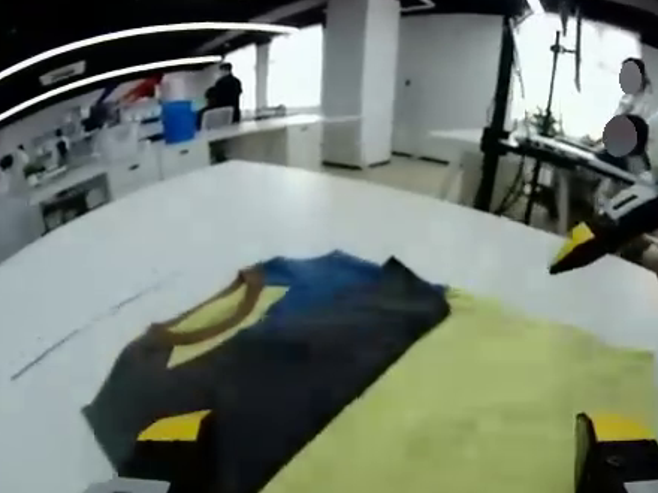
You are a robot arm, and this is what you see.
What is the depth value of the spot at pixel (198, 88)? Looks like 5.459 meters.
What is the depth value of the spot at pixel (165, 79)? Looks like 4.935 meters.
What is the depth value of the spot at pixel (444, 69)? Looks like 3.944 meters.
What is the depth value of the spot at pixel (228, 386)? Looks like 0.210 meters.
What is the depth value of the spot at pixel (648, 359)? Looks like 0.173 meters.
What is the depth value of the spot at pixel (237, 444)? Looks like 0.165 meters.
